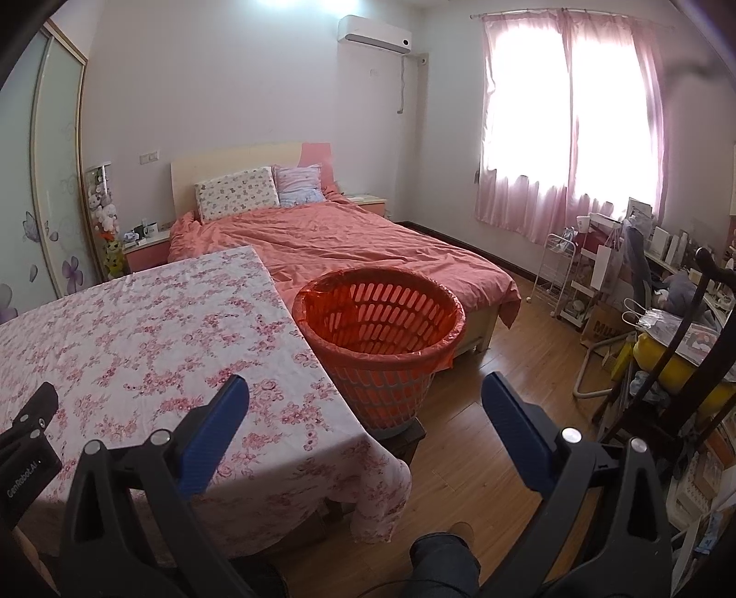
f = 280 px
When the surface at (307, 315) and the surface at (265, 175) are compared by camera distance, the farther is the surface at (265, 175).
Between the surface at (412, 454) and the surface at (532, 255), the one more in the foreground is the surface at (412, 454).
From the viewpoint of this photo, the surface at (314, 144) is 240 centimetres away.
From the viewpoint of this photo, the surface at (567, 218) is 178 centimetres away.
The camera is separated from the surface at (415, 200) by 333 centimetres.
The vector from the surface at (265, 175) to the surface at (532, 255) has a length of 249 centimetres.
